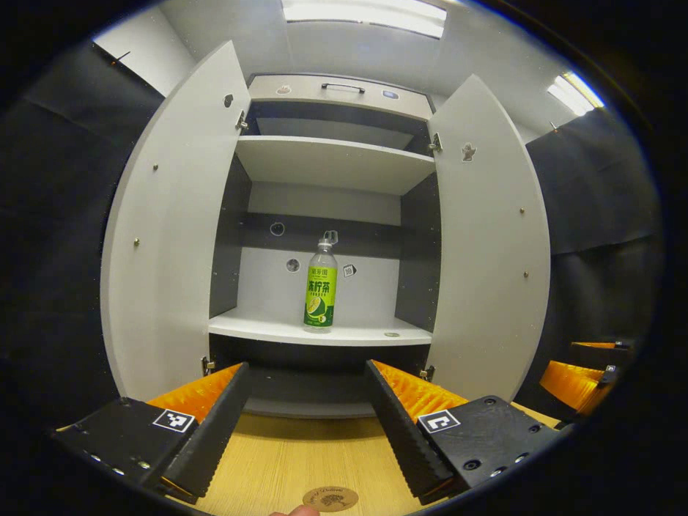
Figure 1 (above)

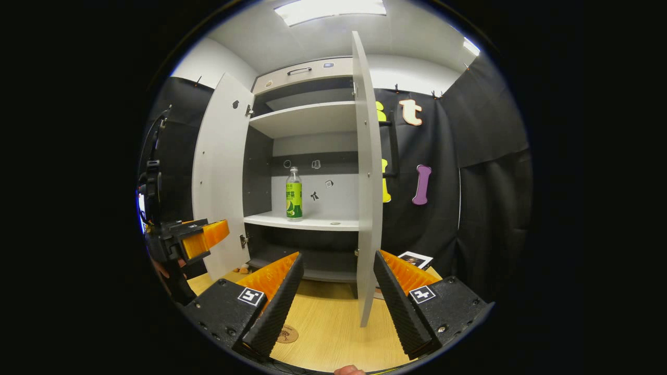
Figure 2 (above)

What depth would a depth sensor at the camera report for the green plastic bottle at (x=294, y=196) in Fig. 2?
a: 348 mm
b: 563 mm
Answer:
b
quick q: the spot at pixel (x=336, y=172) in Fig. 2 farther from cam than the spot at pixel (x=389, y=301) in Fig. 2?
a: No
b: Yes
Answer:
b
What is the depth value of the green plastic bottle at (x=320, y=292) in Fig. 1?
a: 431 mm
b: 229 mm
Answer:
a
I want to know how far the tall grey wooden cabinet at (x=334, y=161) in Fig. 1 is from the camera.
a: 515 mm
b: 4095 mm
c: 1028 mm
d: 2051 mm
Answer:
a
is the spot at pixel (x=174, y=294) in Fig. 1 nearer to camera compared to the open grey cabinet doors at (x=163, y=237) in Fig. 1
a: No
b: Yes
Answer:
a
